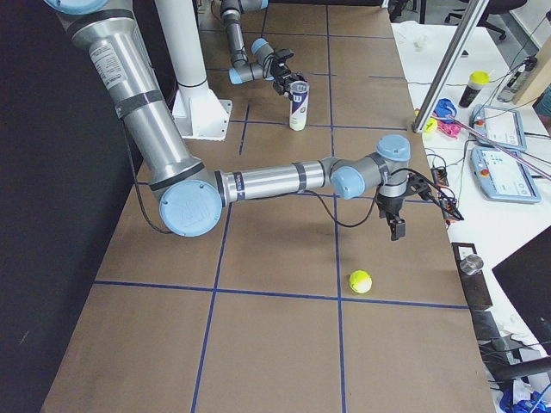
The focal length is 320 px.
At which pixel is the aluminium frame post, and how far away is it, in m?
(469, 24), 1.039 m
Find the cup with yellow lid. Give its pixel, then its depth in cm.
(477, 79), 156.1 cm
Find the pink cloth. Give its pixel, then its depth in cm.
(453, 130), 157.2 cm
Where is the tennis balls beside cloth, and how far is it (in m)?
(431, 125), 1.551 m
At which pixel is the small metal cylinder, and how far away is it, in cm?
(470, 265), 108.1 cm
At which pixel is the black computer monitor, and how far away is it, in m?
(525, 275), 0.884 m
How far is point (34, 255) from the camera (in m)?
0.879
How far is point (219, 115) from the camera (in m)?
1.441
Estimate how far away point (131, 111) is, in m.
0.574
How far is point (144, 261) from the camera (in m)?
1.078
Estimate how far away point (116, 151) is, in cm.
128.7
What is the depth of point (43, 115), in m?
0.853
